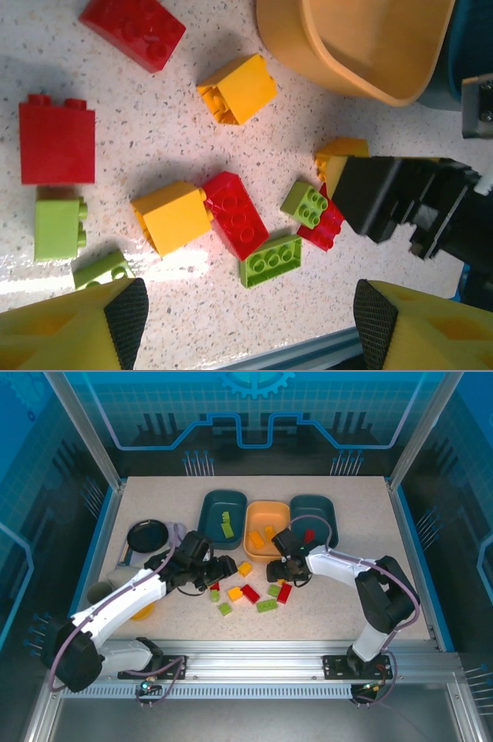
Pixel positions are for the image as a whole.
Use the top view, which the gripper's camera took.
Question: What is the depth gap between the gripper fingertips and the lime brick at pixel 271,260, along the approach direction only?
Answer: About 14.7 centimeters.

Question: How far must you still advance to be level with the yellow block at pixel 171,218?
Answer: Around 8.8 centimeters to go.

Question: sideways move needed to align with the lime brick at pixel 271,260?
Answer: From here, 1.9 centimeters right.

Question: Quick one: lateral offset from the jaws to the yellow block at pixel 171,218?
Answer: 4.9 centimeters left, roughly.

